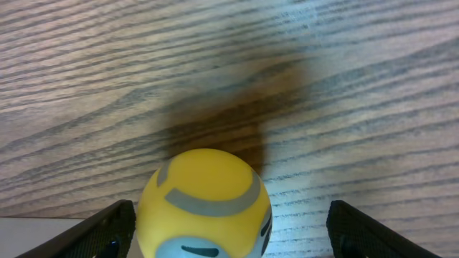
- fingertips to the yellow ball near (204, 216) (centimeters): 1.8
